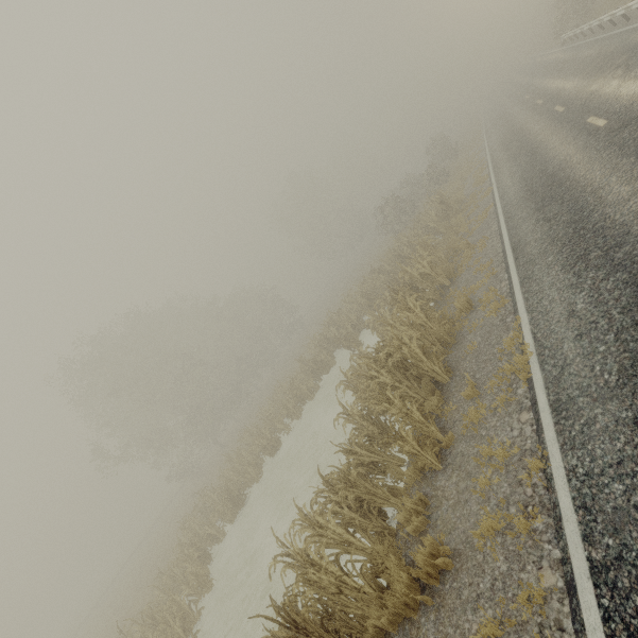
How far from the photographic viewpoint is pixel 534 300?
7.30m

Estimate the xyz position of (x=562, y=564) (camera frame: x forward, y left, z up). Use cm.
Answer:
(386, -269, -271)

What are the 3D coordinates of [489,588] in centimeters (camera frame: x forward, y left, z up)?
(439, -215, -339)

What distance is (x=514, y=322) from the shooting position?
25.1ft

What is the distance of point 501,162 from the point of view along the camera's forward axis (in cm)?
1774

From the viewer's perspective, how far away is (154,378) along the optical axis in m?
31.6

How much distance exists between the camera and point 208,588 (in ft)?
43.8

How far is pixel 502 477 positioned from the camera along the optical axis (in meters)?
5.31

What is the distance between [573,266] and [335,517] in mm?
7014

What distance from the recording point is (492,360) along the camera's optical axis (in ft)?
24.6

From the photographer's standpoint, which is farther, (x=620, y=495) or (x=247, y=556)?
(x=247, y=556)

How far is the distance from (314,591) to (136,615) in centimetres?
1903

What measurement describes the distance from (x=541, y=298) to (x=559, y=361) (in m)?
2.01

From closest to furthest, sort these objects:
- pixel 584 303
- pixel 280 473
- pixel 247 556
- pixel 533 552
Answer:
pixel 533 552, pixel 584 303, pixel 247 556, pixel 280 473

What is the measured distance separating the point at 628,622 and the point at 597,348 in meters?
3.35

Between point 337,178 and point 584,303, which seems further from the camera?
point 337,178

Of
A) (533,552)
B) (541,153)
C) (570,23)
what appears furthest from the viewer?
(570,23)

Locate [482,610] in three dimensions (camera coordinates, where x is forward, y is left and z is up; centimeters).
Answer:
(429, -201, -359)

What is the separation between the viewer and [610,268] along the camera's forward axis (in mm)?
5926

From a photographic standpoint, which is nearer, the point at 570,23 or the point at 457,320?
the point at 457,320
